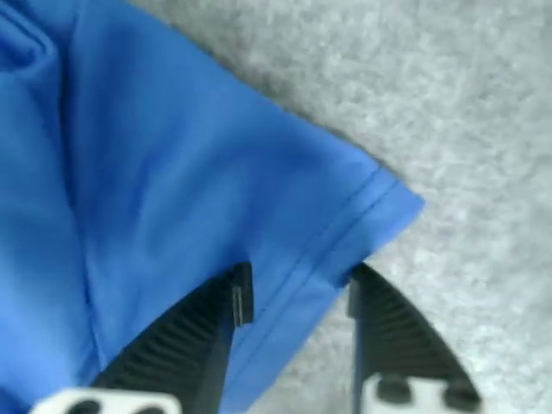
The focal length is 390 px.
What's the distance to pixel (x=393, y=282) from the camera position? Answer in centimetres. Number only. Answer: 13.0
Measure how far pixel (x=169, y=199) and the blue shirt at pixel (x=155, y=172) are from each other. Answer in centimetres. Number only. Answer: 0.8
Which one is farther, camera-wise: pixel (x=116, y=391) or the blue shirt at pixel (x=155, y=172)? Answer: blue shirt at pixel (x=155, y=172)
